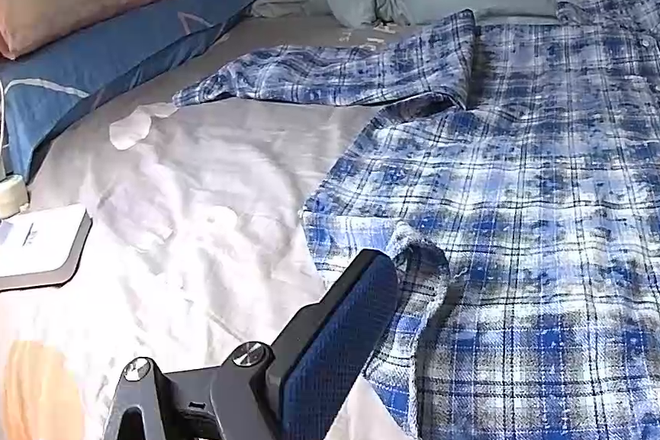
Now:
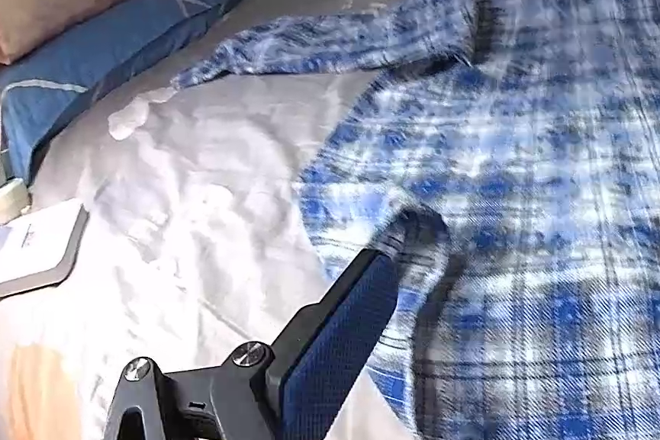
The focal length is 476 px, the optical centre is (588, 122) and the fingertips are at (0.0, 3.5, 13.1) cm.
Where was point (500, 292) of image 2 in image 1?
[492, 320]
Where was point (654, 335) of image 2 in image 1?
[627, 363]
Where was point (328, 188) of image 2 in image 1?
[334, 219]
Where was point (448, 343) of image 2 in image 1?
[445, 363]
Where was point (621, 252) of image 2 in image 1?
[600, 289]
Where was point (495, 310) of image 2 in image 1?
[487, 336]
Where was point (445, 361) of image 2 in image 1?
[442, 378]
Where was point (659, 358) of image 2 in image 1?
[631, 382]
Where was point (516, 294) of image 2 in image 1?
[506, 323]
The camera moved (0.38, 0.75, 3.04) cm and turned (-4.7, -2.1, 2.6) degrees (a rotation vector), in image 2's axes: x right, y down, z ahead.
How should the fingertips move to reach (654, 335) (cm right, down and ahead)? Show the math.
Same point in image 1: (627, 363)
Lens distortion: too large to triangulate
Depth ≈ 18.9 cm
Right of the camera ≈ 2.9 cm
Down from the camera ≈ 9.2 cm
Offset = (right, down, depth) − fingertips = (2.9, 9.2, 18.9) − (0.0, 3.5, 13.1) = (2.9, 5.7, 5.8) cm
Between the fingers? no
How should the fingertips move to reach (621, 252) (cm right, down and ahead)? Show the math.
Same point in image 1: (600, 289)
Lens distortion: small
Corrected for the turn = (600, 289) rotated by (4.7, 2.1, -2.6) degrees = (623, 245)
Parallax in y = 245 − 252 = -7 px, too small to triangulate
Depth ≈ 23.6 cm
Right of the camera ≈ 1.7 cm
Down from the camera ≈ 6.6 cm
Offset = (right, down, depth) − fingertips = (1.7, 6.6, 23.6) − (0.0, 3.5, 13.1) = (1.7, 3.1, 10.5) cm
Between the fingers? no
